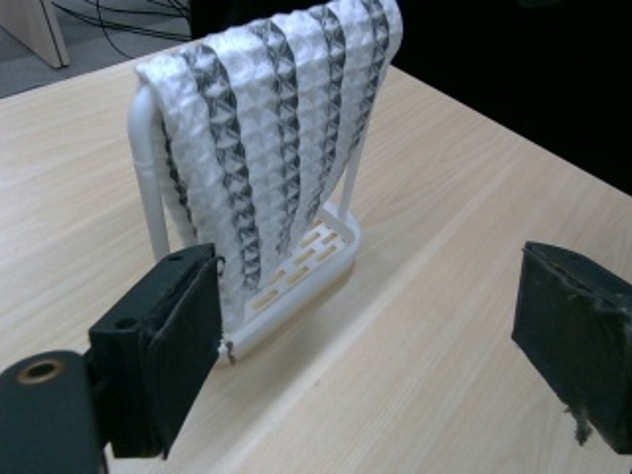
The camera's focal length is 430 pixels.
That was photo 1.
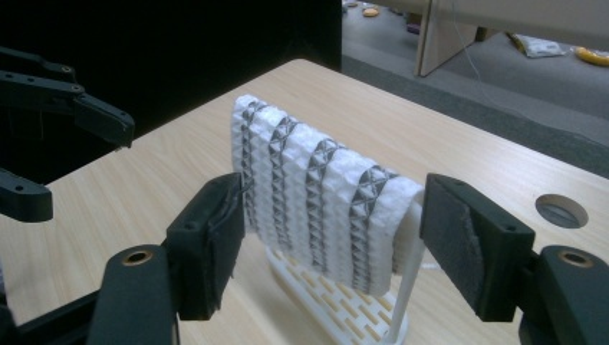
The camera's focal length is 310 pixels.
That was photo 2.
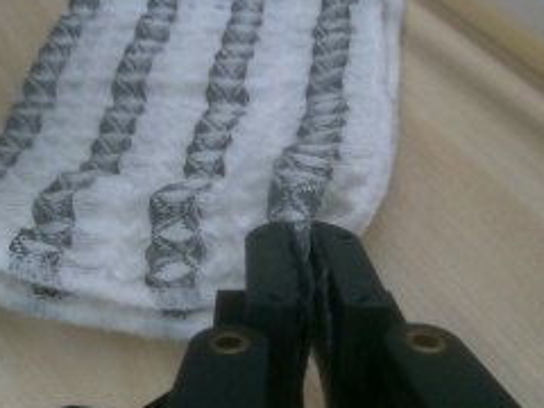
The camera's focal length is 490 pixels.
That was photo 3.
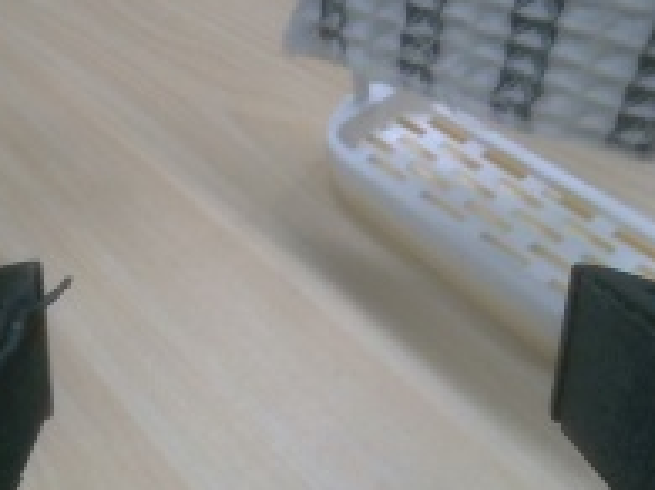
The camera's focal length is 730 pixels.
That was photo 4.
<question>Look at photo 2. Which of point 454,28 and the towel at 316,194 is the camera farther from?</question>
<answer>point 454,28</answer>
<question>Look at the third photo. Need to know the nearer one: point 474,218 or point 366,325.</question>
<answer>point 366,325</answer>
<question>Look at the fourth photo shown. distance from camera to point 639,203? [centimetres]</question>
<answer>31.2 cm</answer>
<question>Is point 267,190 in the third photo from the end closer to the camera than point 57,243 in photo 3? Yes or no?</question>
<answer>no</answer>
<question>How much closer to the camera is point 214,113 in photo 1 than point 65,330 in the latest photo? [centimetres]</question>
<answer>12.6 cm</answer>
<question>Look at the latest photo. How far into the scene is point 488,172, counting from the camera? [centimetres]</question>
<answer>31.2 cm</answer>
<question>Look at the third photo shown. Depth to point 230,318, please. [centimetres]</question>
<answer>8.0 cm</answer>
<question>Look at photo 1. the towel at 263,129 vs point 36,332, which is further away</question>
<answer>point 36,332</answer>
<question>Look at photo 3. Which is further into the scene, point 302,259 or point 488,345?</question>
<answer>point 488,345</answer>
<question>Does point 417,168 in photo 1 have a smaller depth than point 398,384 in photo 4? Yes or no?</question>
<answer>no</answer>
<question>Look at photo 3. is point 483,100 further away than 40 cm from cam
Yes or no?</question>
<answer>no</answer>
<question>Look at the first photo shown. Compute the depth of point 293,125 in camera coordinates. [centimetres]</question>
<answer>19.2 cm</answer>
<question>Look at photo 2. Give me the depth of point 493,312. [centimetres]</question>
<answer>7.2 cm</answer>
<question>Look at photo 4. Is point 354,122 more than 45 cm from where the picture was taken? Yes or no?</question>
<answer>no</answer>
